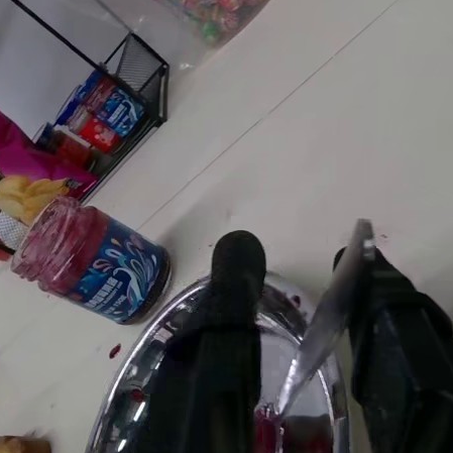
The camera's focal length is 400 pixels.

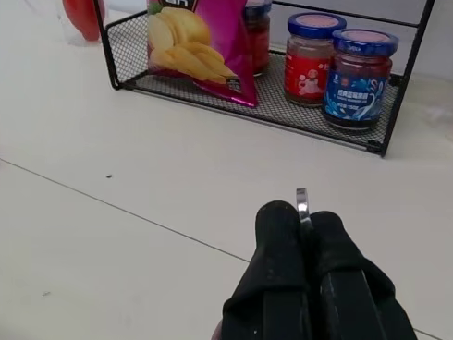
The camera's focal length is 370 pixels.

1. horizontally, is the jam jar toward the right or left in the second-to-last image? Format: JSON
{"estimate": "left"}
